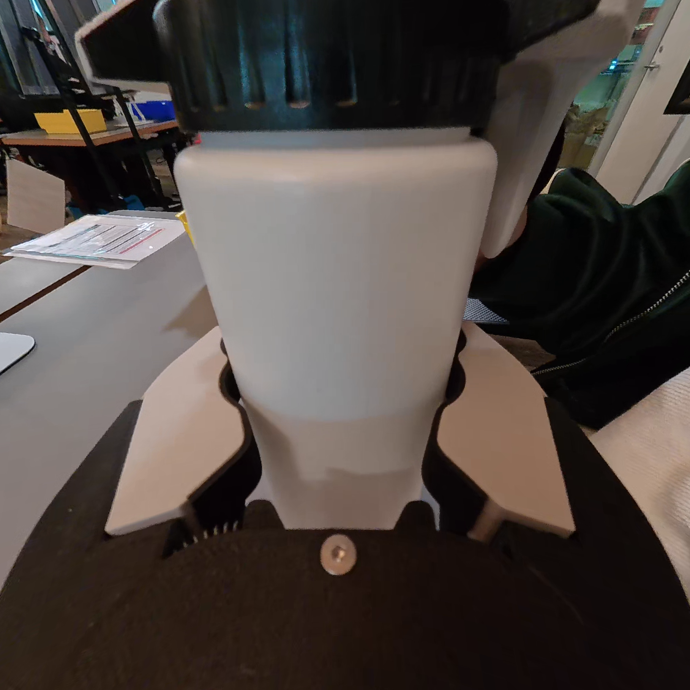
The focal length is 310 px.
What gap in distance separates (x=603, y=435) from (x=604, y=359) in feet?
0.23

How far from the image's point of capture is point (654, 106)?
2.44 m

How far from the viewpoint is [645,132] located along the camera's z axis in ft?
8.24

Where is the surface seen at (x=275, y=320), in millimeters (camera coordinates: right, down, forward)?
(-16, -6, 69)

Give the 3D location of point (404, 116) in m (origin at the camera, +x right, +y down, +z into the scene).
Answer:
(0.010, -0.037, 0.049)

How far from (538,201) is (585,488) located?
22.1 cm

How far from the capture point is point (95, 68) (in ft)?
0.20

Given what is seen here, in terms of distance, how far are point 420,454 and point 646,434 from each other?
0.19 metres

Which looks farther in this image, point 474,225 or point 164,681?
point 474,225

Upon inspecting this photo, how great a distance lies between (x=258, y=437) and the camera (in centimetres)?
10.4

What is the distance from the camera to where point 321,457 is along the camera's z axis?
9.3 cm

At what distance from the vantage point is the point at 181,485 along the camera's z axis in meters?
0.06

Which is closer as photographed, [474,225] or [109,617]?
[109,617]

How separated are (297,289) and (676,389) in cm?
25.8

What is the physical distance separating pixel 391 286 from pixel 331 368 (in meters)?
0.02

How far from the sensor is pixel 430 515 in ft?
0.19

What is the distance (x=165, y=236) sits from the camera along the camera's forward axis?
2.027 feet

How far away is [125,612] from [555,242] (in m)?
0.28

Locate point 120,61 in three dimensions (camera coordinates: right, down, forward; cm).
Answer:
(-4.6, -5.8, 6.3)

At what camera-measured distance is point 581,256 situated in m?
0.24
